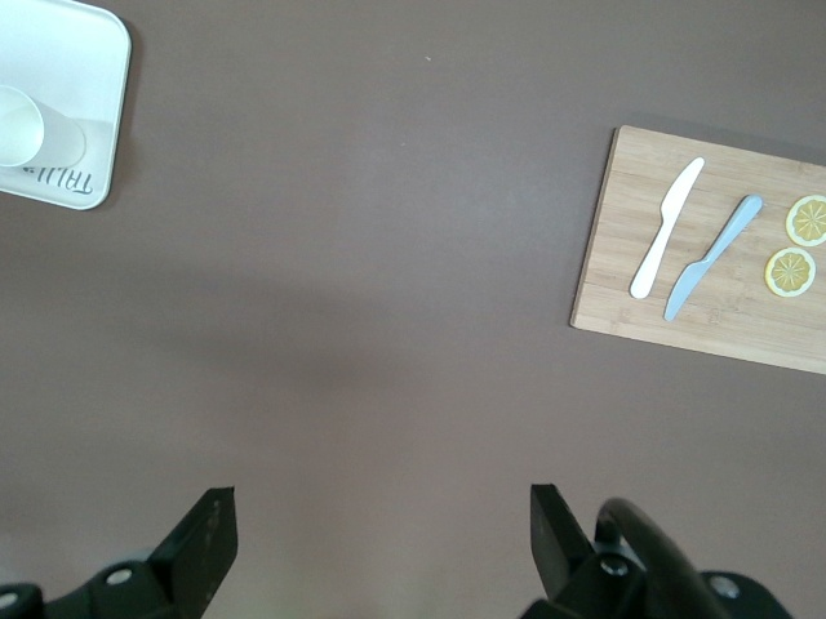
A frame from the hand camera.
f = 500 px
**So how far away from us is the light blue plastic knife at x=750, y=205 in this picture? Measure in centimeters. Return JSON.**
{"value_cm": 57.8}

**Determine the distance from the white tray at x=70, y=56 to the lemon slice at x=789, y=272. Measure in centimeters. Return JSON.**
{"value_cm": 87.0}

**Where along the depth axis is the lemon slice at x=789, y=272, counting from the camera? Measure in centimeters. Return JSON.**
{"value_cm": 59.5}

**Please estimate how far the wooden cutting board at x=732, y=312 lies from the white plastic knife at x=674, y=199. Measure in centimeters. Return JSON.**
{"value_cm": 15.8}

